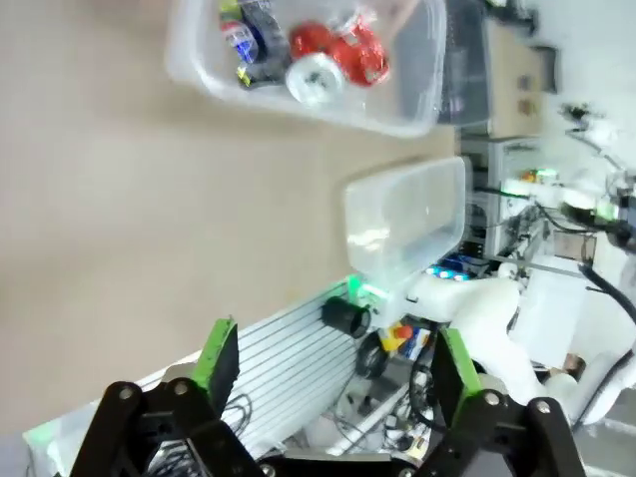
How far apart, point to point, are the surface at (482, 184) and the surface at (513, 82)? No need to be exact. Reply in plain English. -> As the crow flies, the surface at (482, 184) to the surface at (513, 82) is 67 centimetres.
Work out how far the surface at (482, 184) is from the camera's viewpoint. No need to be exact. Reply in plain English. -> From the viewpoint of this photo, the surface at (482, 184) is 182 centimetres away.
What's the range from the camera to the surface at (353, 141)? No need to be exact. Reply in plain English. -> The distance from the camera to the surface at (353, 141) is 65 centimetres.
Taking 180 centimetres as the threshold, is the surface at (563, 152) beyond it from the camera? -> Yes.
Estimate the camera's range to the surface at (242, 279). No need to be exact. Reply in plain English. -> The camera sees the surface at (242, 279) at a depth of 54 centimetres.
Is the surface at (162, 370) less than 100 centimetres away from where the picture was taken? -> Yes.
